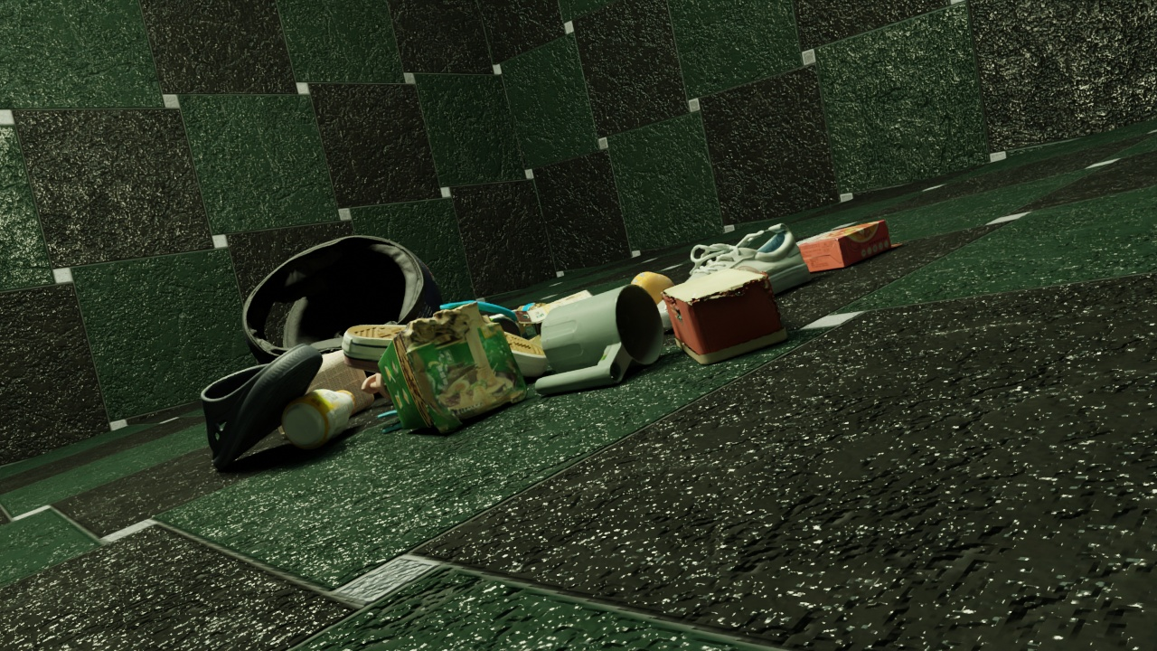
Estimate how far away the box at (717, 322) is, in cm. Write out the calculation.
Opposite edges: (672, 327), (774, 295)
True size across the view: about 10.6 cm
Size in the image = sqrt((774 - 672)^2 + (327 - 295)^2) = 107 px
Focal length: about 830 px
Depth = focal length * true size / size in the image = 830 * 10.6 / 107 = 82.2 cm
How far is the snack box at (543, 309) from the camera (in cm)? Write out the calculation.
Opposite edges: (518, 317), (592, 295)
True size across the view: about 12.2 cm
Size in the image = sqrt((592 - 518)^2 + (317 - 295)^2) = 77 px
Depth = focal length * true size / size in the image = 830 * 12.2 / 77 = 131.5 cm
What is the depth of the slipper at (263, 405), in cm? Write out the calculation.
Opposite edges: (208, 442), (322, 354)
True size across the view: about 17.0 cm
Size in the image = sqrt((322 - 208)^2 + (442 - 354)^2) = 144 px
Depth = focal length * true size / size in the image = 830 * 17.0 / 144 = 98.0 cm
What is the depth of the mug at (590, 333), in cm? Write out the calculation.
Opposite edges: (534, 382), (663, 341)
True size across the view: about 13.8 cm
Size in the image = sqrt((663 - 534)^2 + (382 - 341)^2) = 135 px
Depth = focal length * true size / size in the image = 830 * 13.8 / 135 = 84.8 cm
